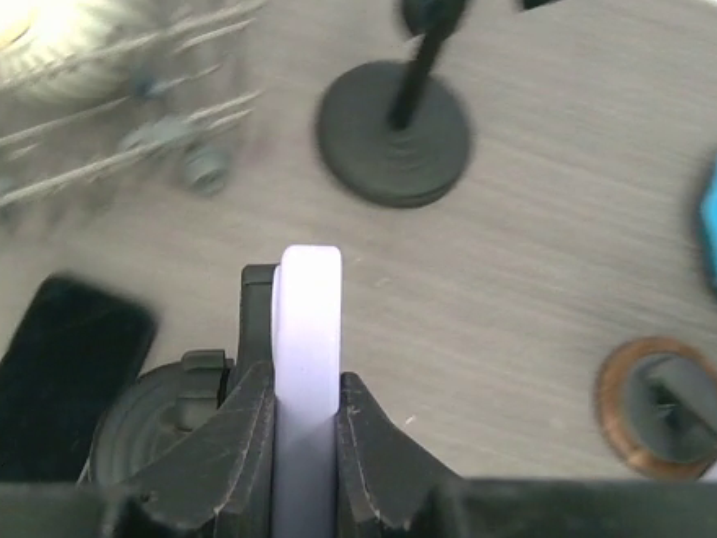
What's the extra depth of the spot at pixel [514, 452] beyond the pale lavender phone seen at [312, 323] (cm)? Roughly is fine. 28 centimetres
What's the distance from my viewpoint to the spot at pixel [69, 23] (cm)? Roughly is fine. 31 centimetres
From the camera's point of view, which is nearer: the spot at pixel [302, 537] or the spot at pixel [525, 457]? the spot at pixel [302, 537]
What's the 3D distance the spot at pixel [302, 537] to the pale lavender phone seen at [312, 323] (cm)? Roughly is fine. 4 centimetres
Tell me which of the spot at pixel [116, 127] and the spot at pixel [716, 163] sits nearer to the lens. the spot at pixel [116, 127]
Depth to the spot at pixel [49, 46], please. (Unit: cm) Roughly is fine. 31 centimetres
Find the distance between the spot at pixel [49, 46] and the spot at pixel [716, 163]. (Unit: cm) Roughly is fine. 46 centimetres
